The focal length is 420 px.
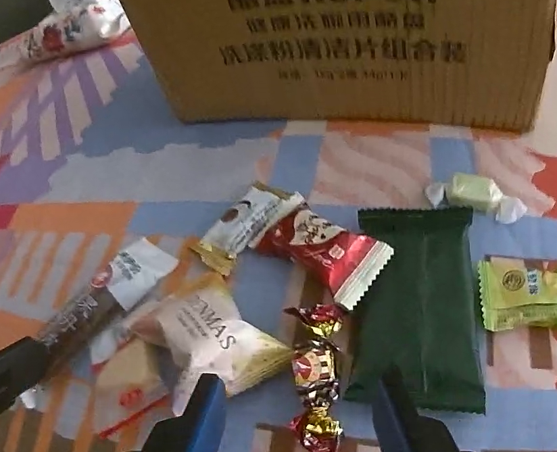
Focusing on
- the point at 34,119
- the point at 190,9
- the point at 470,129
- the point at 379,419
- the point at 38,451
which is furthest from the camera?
the point at 34,119

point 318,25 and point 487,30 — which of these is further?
point 318,25

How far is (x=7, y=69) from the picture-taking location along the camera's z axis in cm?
55.8

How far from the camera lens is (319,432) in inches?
5.24

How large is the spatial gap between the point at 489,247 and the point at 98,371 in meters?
0.193

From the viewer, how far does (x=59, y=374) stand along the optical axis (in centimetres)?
18.4

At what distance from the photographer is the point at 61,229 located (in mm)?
251

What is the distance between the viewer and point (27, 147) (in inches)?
13.45

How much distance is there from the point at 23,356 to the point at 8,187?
24.9cm

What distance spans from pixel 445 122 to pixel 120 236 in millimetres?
200

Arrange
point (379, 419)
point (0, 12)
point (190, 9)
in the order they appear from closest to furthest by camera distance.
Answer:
point (379, 419) < point (190, 9) < point (0, 12)

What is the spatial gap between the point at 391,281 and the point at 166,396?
0.102 meters

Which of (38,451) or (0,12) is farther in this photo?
(0,12)

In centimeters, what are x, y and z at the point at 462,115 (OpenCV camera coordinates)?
(10.3, -6.5, 21.6)

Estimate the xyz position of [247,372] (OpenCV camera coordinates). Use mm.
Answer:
(-12, 55, 150)

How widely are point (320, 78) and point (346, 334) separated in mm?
141

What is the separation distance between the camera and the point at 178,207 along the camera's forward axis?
9.20 inches

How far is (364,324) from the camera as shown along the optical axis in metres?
0.157

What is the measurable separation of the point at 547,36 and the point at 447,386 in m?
0.167

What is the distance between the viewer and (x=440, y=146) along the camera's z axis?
0.713 ft

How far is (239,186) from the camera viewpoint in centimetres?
23.2

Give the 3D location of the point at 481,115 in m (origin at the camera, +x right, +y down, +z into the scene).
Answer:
(0.113, -0.065, 0.211)
